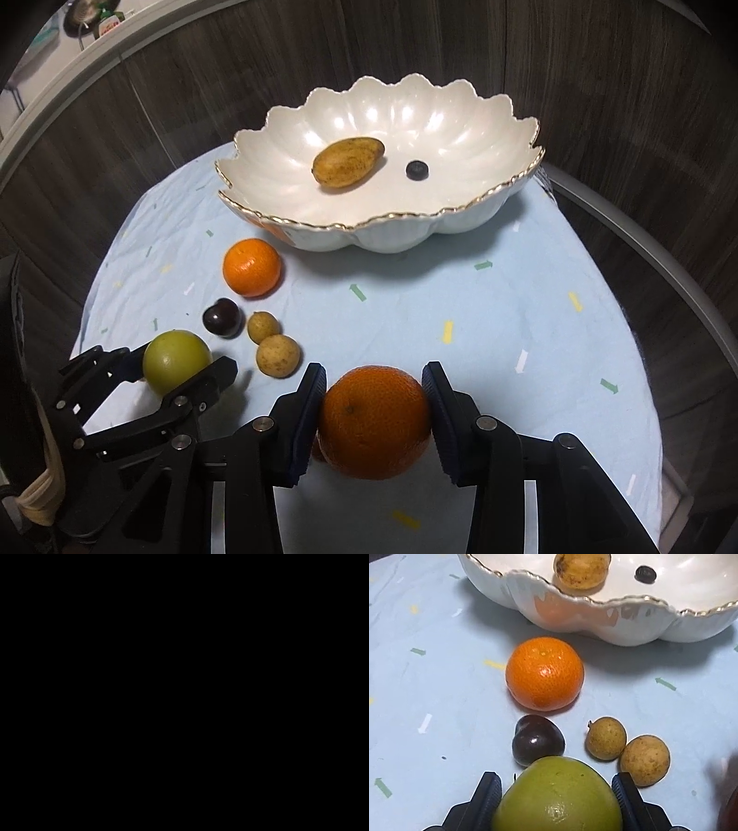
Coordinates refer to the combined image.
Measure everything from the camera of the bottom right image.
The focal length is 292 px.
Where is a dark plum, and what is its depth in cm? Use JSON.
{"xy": [537, 745], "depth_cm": 14.1}
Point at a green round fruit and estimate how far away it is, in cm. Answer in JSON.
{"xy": [557, 819], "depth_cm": 8.3}
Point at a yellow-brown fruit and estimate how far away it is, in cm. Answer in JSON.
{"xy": [582, 566], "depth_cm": 21.5}
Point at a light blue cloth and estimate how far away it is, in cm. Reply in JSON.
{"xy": [370, 677], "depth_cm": 19.0}
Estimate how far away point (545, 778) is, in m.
0.092
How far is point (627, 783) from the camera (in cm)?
10.7
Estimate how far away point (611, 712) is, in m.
0.177
